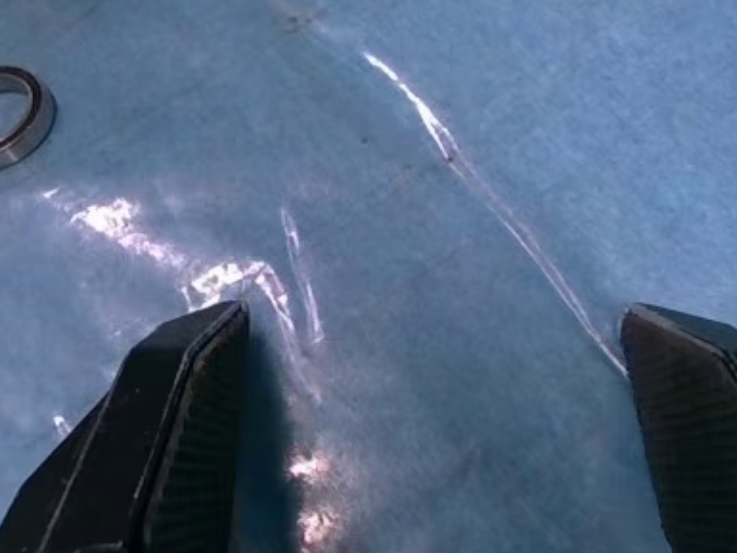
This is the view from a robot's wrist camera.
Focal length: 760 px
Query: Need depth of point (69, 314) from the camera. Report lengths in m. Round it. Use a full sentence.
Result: In this image, the depth of point (69, 314) is roughly 0.11 m.
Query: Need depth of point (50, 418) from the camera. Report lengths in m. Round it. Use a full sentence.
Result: In this image, the depth of point (50, 418) is roughly 0.11 m.
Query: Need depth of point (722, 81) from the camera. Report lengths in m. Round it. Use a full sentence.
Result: In this image, the depth of point (722, 81) is roughly 0.12 m.
